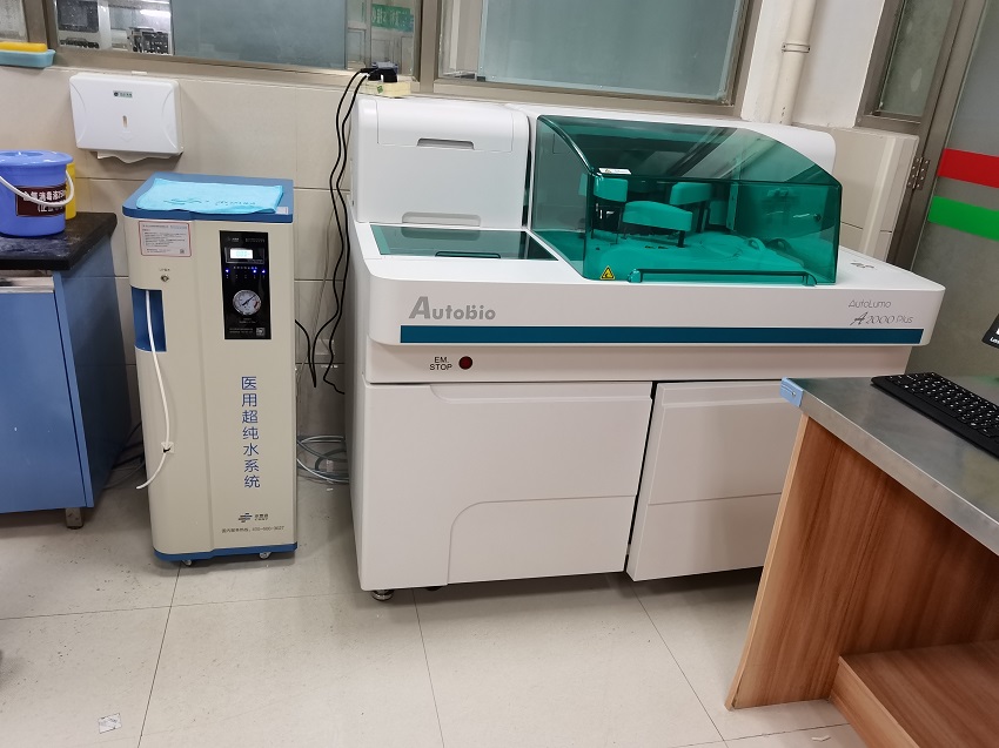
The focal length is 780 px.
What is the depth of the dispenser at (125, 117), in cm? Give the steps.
Opposite edges: (72, 117), (181, 117)
True size ≈ 31.3 cm
Size in pixels = 181 − 72 = 109 px
Distance from the camera = focal length × true size ÷ size in pixels = 780 × 31.3 ÷ 109 = 224.0 cm
